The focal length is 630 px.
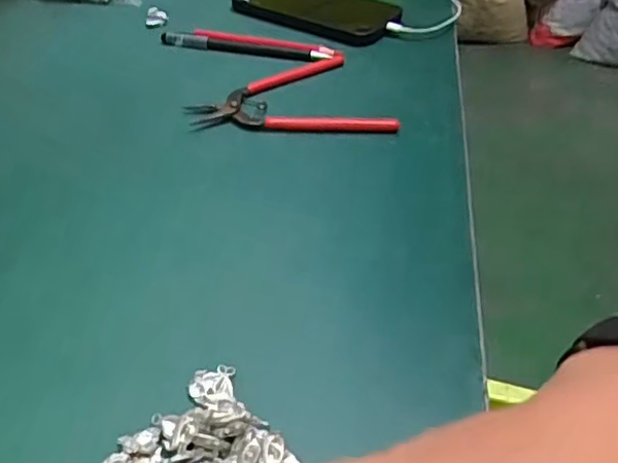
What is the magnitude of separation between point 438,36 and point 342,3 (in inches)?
4.75

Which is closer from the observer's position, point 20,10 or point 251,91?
point 251,91

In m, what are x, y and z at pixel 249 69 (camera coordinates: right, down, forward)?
(-0.053, -0.145, 0.548)

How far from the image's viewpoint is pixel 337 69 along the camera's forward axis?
1.767ft

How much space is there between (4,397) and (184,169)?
19.1 cm

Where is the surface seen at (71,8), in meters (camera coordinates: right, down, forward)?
(-0.244, -0.229, 0.618)

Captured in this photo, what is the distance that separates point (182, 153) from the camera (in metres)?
0.436

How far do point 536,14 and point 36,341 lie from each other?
7.735ft

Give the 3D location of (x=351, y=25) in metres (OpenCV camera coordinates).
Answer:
(0.047, -0.227, 0.680)

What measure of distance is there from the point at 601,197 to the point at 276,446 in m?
1.735

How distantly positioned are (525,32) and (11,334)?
92.71 inches

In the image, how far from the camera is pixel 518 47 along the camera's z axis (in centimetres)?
232.4

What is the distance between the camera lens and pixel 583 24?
2.437 m

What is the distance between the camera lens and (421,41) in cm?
58.1

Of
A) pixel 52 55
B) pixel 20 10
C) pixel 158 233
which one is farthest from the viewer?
pixel 20 10

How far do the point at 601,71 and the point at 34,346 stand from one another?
2.404 m

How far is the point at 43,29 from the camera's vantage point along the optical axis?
574mm

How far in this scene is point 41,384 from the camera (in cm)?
29.2

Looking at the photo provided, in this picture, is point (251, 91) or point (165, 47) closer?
point (251, 91)

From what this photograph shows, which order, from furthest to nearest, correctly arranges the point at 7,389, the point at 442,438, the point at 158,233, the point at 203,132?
the point at 203,132, the point at 158,233, the point at 7,389, the point at 442,438

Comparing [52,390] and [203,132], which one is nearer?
[52,390]

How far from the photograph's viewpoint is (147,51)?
0.556 metres

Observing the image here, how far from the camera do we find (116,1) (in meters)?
0.629
